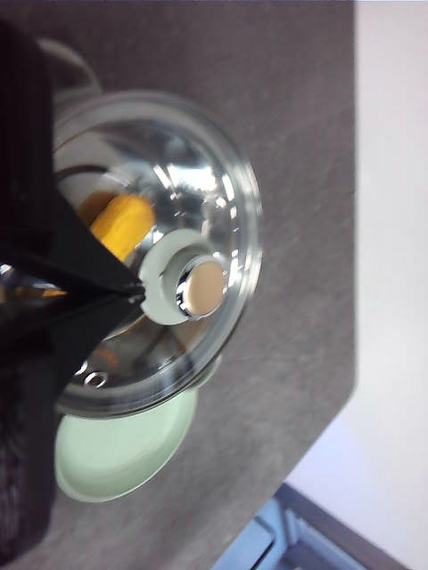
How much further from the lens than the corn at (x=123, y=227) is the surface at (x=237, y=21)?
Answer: 16.8cm
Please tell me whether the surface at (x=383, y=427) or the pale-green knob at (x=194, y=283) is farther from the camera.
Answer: The surface at (x=383, y=427)
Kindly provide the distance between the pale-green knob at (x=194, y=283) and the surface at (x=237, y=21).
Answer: 37.4cm
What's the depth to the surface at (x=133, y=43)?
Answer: 39.3cm
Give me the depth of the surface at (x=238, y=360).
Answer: 65.3cm
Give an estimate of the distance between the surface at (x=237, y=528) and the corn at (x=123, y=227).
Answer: 72.4cm
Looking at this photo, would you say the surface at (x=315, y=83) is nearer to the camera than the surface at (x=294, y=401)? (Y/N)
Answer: Y
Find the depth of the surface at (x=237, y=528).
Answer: 80.2cm
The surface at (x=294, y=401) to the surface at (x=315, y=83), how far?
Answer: 57.9cm
